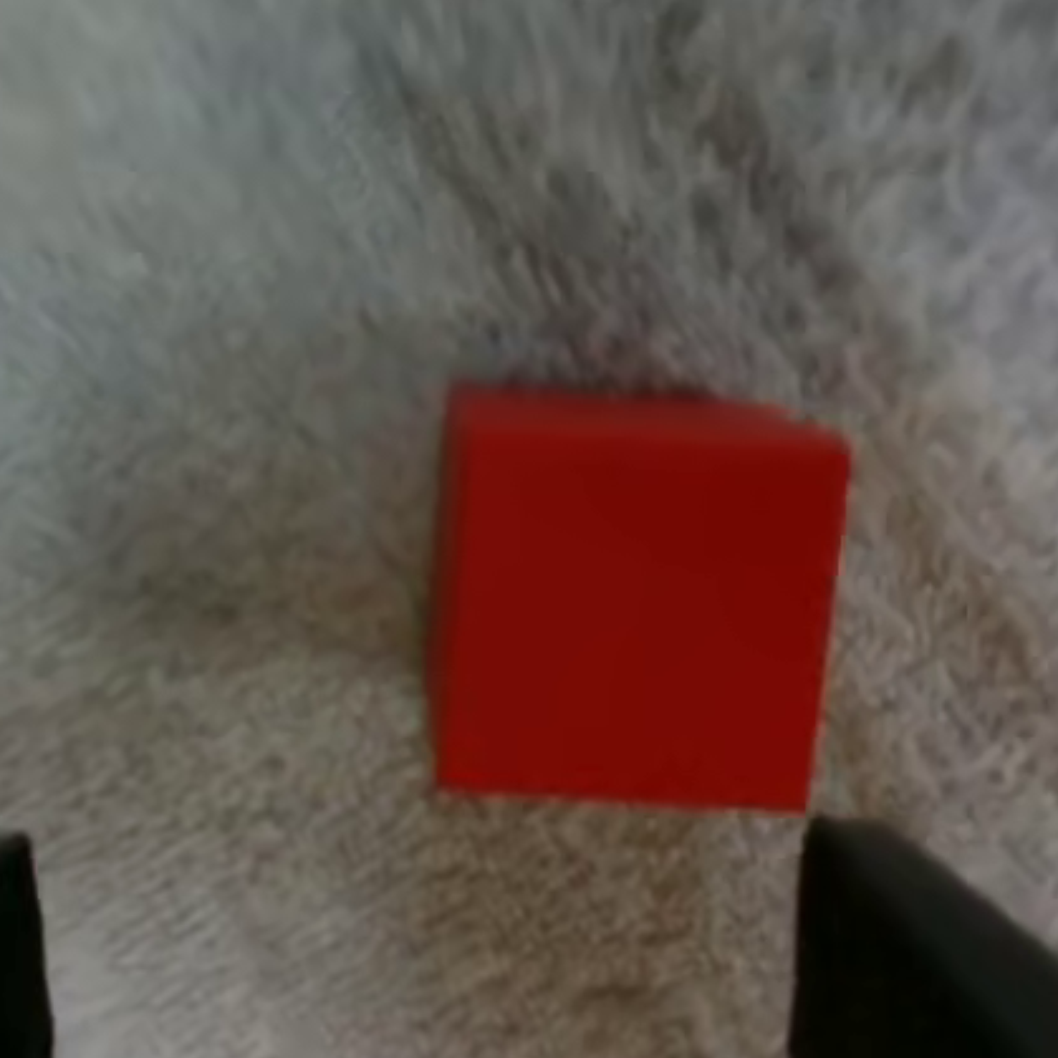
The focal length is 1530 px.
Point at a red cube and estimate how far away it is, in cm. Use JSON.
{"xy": [637, 549], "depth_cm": 15.3}
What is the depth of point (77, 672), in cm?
19.2
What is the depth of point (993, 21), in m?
0.175
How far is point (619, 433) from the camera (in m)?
0.152
